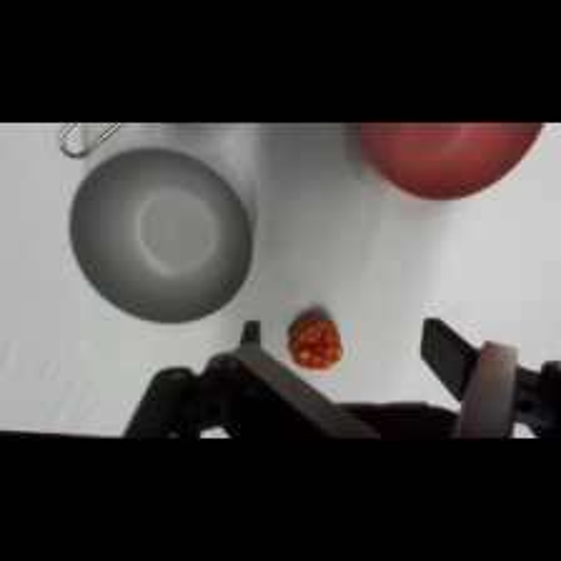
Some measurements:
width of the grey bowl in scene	17.8 cm
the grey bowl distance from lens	35.2 cm
